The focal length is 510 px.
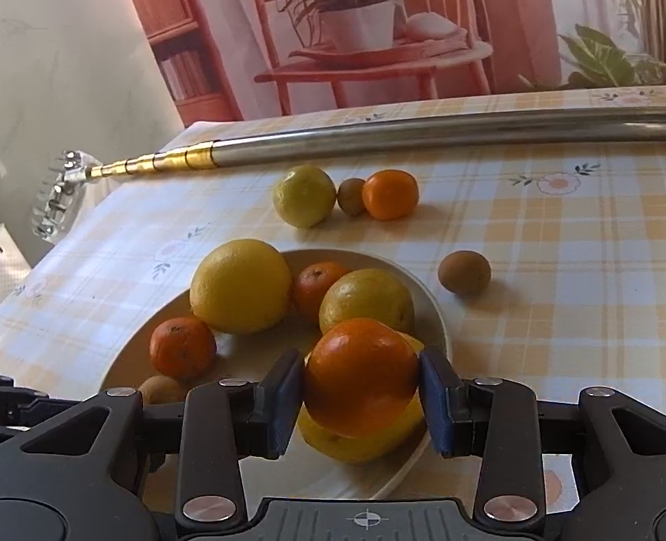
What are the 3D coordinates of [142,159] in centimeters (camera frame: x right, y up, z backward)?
(-24.0, 13.6, -60.0)

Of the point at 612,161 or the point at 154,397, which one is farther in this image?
the point at 612,161

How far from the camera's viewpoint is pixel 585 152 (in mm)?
360

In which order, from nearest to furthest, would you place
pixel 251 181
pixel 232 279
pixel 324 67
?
pixel 232 279, pixel 251 181, pixel 324 67

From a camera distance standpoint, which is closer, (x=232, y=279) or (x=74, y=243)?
(x=232, y=279)

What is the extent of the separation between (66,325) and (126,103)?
3.638ft

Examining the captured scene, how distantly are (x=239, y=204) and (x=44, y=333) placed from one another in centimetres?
21.3

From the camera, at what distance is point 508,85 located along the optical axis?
77.7 cm

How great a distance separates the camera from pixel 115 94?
4.215ft

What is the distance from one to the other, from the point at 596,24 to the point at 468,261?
0.60m

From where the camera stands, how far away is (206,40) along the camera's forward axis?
0.96m

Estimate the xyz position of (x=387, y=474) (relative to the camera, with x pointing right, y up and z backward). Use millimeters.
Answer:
(21, -85, -200)

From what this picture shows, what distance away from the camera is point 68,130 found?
1.29 meters

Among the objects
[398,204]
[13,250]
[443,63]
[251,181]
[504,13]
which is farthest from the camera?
[13,250]

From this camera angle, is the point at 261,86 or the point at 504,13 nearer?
the point at 504,13

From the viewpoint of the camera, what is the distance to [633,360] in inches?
8.36

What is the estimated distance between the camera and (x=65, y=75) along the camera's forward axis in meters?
1.20

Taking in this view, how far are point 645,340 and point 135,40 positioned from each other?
1.38 metres

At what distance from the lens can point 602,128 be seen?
34.9 cm

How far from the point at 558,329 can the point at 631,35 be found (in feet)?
2.04

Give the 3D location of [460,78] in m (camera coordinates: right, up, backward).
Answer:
(0.213, 0.323, -0.802)

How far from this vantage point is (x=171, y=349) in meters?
0.28

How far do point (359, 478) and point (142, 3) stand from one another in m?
1.09
